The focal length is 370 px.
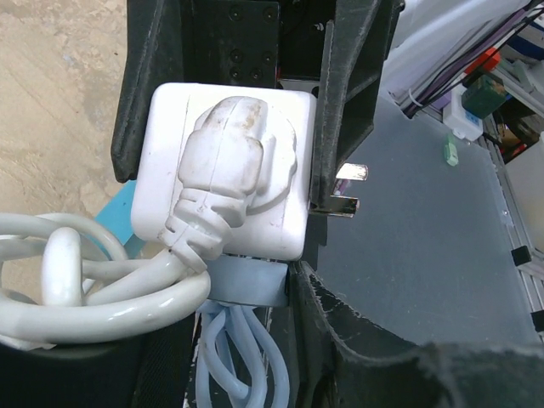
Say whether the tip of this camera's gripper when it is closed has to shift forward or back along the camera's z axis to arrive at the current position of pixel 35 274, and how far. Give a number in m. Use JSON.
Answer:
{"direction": "forward", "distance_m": 0.120}

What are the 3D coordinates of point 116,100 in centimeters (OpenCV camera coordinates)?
(-16.6, -11.0, 38.7)

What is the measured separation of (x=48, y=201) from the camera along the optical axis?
0.300 m

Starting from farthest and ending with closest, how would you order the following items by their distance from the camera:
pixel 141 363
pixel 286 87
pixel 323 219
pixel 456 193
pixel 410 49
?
pixel 456 193 > pixel 323 219 > pixel 410 49 > pixel 286 87 > pixel 141 363

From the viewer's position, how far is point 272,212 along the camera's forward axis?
0.103m

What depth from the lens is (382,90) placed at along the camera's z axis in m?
0.693

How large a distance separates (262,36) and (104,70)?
1.010ft

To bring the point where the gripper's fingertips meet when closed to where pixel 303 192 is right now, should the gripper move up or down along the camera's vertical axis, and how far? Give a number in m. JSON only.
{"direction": "up", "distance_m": 0.029}

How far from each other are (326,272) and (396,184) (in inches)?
9.11

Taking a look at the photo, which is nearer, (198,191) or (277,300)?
(198,191)

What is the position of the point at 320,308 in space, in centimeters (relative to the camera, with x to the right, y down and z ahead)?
(1.3, 2.8, 9.9)

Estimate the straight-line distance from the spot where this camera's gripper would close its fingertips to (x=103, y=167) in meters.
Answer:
0.250

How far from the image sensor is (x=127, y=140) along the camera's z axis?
115mm

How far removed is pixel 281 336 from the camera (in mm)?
338

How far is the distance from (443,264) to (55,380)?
55.0cm

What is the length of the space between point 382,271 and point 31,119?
410mm

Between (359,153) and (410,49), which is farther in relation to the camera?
(359,153)

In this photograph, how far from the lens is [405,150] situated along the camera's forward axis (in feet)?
2.074

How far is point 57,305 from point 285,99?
80 millimetres

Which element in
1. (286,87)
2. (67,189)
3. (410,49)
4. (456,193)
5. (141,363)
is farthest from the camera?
(456,193)

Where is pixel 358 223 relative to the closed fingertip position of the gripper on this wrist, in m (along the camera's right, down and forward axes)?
(0.121, -0.001, 0.323)

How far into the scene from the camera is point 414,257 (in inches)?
19.52

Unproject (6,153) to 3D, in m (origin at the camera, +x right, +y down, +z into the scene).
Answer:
(-0.224, -0.043, 0.303)

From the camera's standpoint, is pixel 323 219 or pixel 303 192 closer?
pixel 303 192

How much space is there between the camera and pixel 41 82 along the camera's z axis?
0.352 meters

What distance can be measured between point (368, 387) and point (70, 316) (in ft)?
0.180

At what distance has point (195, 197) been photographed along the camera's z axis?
86mm
